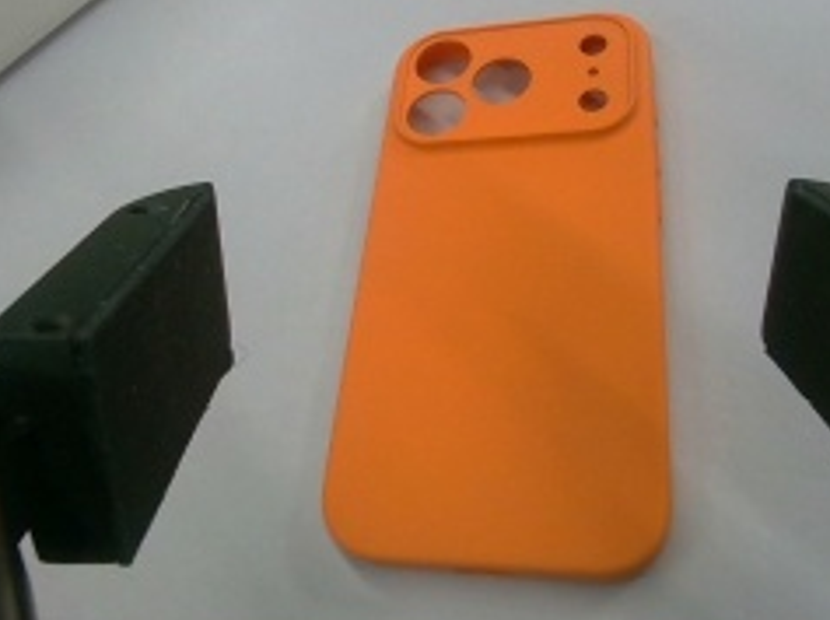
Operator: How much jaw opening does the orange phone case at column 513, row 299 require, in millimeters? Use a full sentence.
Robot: The orange phone case at column 513, row 299 is roughly 73 mm across.
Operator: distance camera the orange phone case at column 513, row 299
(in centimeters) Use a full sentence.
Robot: The range from the camera to the orange phone case at column 513, row 299 is 18.0 cm.
